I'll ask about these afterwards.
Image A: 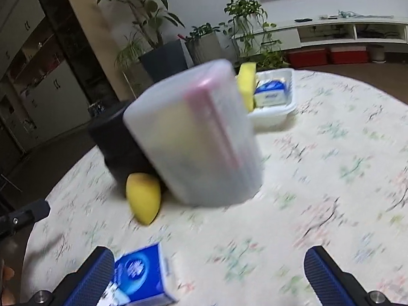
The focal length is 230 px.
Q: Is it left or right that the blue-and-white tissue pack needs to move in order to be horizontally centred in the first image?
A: Right.
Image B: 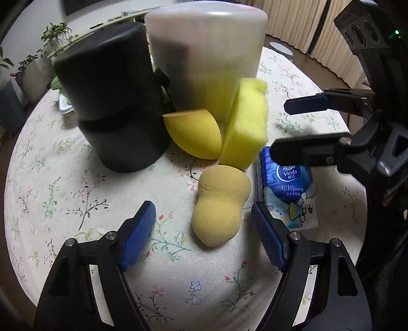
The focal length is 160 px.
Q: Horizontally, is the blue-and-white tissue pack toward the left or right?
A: Right.
